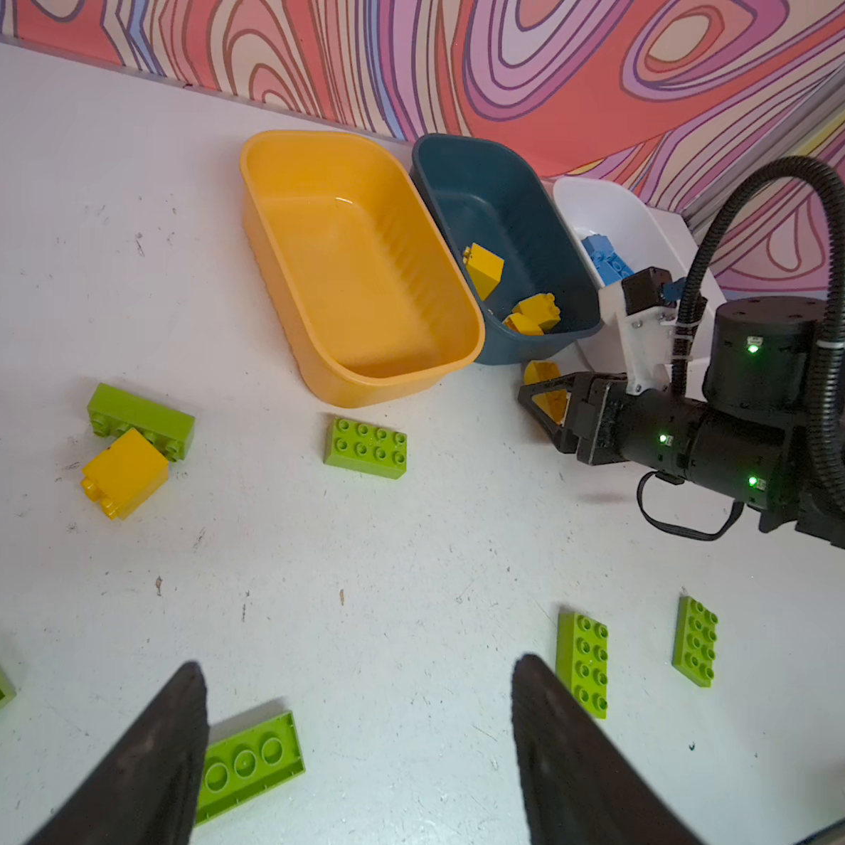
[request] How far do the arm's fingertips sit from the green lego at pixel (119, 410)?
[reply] ~27.0 cm.
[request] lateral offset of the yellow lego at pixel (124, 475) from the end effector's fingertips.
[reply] 13.9 cm to the left.
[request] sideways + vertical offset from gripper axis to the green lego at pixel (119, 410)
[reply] 14.9 cm to the left and 4.7 cm down.
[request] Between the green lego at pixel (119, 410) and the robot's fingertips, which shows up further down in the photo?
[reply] The robot's fingertips.
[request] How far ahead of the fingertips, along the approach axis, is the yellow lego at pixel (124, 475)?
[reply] ~18.9 cm.
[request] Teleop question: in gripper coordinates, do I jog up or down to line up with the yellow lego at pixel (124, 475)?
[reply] Down.
